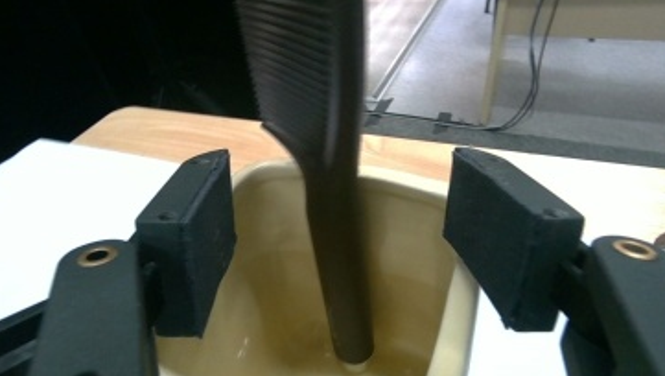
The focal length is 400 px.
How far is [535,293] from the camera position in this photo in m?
0.078

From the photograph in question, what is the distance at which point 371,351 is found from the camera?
173 millimetres

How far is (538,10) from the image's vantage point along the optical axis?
3.805 ft

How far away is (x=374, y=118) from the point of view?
5.322ft

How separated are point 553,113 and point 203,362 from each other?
1.665m

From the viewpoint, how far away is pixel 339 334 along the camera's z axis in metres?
0.162

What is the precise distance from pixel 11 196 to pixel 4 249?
0.218 ft

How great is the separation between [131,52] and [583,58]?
5.963 ft

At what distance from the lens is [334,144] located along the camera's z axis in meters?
0.114

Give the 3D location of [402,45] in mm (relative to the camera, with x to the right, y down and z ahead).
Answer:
(363, -746, 2108)

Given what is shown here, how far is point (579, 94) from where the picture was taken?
1.585 meters

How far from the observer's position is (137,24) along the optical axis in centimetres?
113.0

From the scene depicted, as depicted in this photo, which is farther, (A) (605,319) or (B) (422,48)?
(B) (422,48)

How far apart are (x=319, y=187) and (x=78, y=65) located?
3.864 ft

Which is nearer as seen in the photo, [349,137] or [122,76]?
[349,137]

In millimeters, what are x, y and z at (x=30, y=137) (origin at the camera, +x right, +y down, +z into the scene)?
(-749, -126, 949)

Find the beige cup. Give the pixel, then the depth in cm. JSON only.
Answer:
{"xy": [452, 336], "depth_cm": 8.7}

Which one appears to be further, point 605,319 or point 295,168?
point 295,168
